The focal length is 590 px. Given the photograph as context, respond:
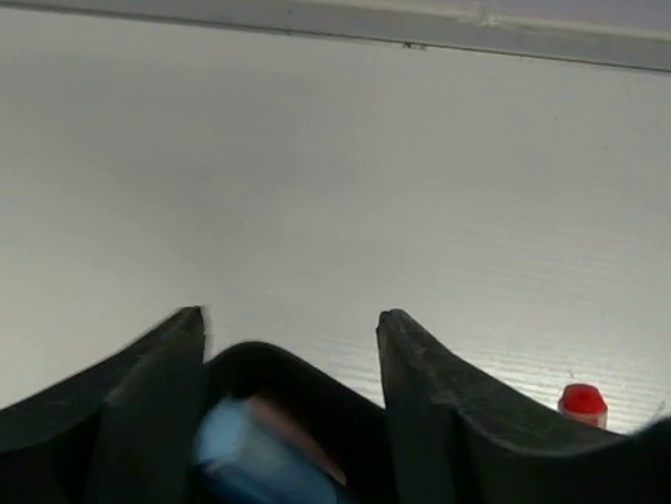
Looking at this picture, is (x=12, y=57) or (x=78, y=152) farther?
(x=12, y=57)

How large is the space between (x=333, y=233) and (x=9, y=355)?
156 mm

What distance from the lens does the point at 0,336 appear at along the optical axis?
257 millimetres

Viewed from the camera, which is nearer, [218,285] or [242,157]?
[218,285]

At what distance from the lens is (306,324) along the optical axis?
266 mm

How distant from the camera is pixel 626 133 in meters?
0.312

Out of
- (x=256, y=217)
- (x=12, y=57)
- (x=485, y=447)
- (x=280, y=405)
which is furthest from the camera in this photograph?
(x=12, y=57)

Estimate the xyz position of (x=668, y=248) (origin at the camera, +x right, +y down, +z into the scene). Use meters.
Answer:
(0.160, -0.001, 0.288)

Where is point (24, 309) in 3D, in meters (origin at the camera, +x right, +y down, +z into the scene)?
(-0.142, 0.026, 0.262)

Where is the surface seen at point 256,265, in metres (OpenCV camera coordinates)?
(-0.037, 0.006, 0.276)

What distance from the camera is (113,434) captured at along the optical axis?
0.084 m

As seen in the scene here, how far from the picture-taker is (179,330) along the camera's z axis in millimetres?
124

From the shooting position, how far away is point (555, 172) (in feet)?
0.989

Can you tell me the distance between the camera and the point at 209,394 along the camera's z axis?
0.529 ft

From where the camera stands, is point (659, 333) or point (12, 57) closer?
point (659, 333)

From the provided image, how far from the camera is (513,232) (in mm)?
288

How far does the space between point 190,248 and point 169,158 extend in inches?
2.03

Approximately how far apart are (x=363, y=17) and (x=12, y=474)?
333mm

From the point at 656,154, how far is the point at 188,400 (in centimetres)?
27.8

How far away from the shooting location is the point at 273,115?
30.8 centimetres

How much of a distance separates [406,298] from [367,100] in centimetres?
11.1

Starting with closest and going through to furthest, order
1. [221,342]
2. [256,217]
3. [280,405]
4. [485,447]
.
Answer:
[485,447] → [280,405] → [221,342] → [256,217]

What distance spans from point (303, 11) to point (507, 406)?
311mm
